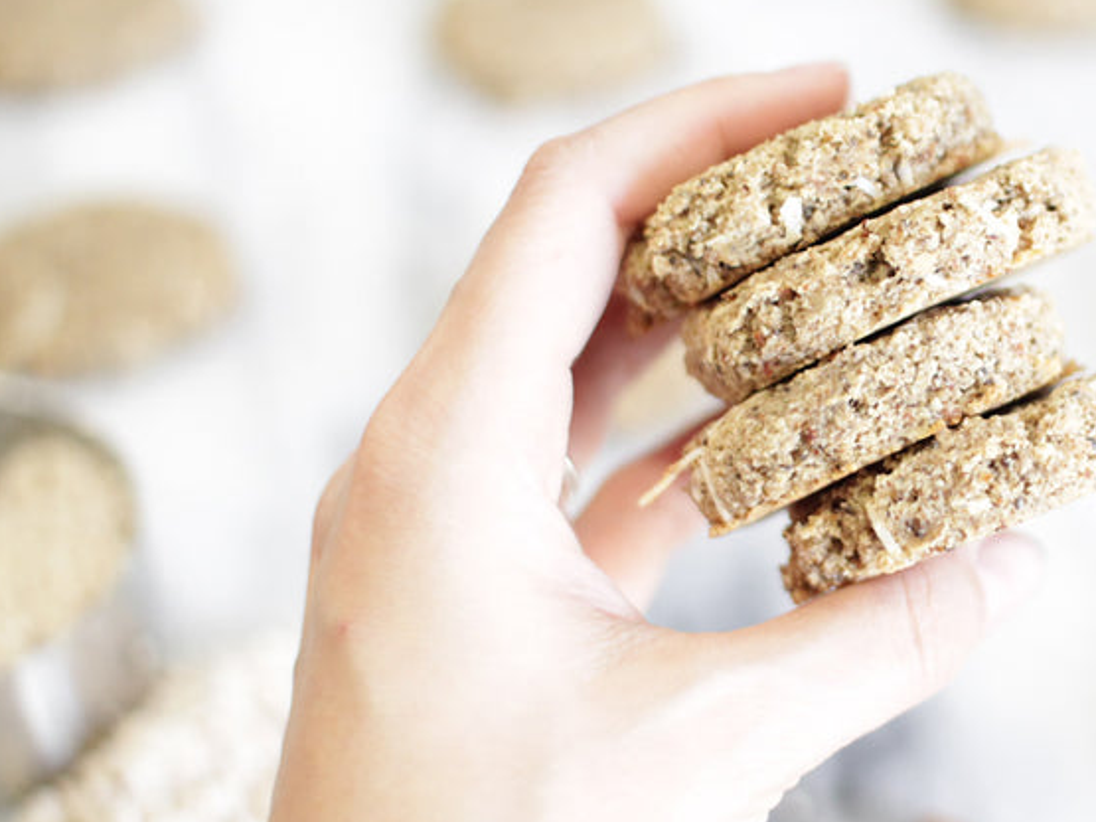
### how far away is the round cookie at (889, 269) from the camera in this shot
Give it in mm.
About 296mm.

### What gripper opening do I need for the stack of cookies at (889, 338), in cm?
Around 6.2cm across.

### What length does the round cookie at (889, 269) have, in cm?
It measures roughly 5.7cm.

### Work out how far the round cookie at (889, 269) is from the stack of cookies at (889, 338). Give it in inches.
Approximately 0.4in.

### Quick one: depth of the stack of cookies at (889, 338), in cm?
The depth is 29.9cm.

